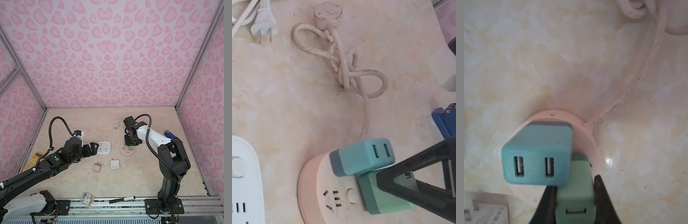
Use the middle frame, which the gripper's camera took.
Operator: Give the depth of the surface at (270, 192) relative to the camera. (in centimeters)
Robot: ~28.5 cm.
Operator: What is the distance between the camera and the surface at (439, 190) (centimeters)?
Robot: ~32.0 cm.
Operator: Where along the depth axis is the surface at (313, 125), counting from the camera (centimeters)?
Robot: ~37.1 cm.
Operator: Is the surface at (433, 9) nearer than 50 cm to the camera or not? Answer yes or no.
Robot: No.
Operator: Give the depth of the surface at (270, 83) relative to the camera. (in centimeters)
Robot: ~34.0 cm.
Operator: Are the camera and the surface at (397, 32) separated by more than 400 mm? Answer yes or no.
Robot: Yes.
